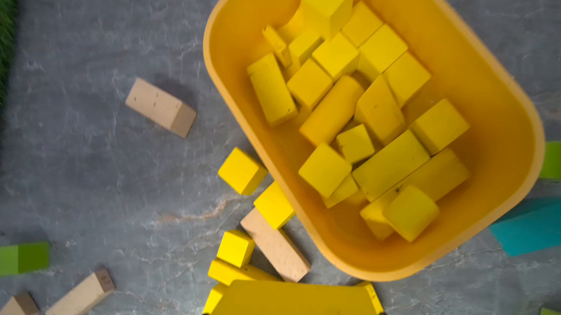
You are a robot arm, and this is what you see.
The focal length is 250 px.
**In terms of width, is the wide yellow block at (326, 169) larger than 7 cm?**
No.

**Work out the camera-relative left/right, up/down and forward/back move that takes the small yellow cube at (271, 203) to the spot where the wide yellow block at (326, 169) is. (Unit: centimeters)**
Right 4.2 cm, then up 2.5 cm, then back 4.1 cm.

